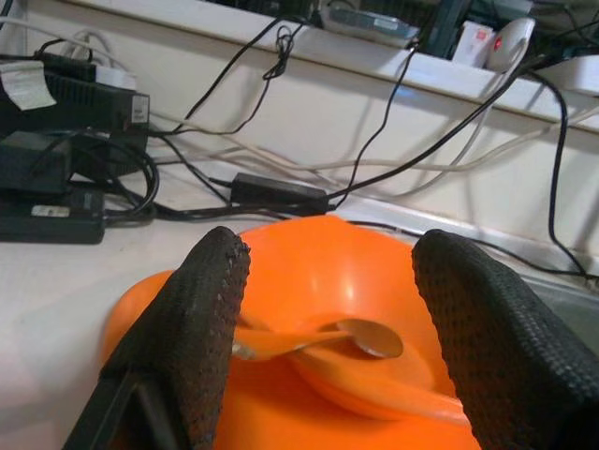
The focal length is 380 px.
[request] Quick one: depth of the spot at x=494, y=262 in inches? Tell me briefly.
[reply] Depth: 3.1 inches.
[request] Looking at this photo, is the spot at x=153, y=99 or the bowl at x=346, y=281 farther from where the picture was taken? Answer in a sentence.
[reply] I'd go with the spot at x=153, y=99.
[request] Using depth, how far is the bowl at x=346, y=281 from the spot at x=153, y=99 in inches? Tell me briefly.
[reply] approx 17.0 inches
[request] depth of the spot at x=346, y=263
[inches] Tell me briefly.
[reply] 11.5 inches.
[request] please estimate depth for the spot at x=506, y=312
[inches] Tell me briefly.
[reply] Estimated at 2.6 inches.
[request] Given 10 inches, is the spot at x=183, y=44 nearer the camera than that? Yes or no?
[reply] No.
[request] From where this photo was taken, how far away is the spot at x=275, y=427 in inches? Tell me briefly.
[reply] Approximately 7.0 inches.
